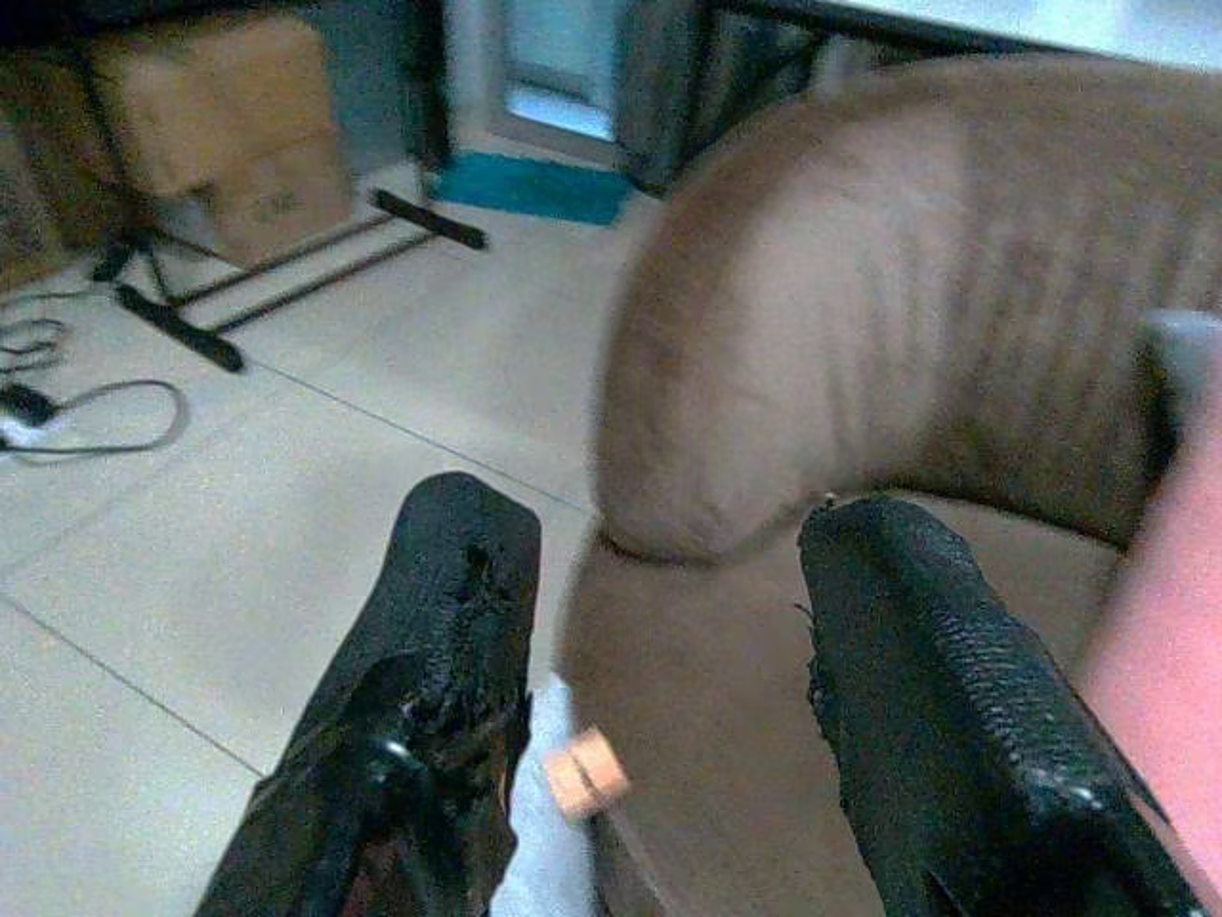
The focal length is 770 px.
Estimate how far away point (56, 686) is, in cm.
92.0
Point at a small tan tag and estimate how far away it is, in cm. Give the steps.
Position in the image: (587, 772)
Edge pixels: (567, 744), (603, 809)
Size in the image = sqrt((603 - 567)^2 + (809 - 744)^2) = 74 px
Real size ≈ 5.0 cm
Distance from the camera = focal length * real size / size in the image = 770 * 5.0 / 74 = 52.0 cm
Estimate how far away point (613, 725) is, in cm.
54.9
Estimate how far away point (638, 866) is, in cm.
47.9
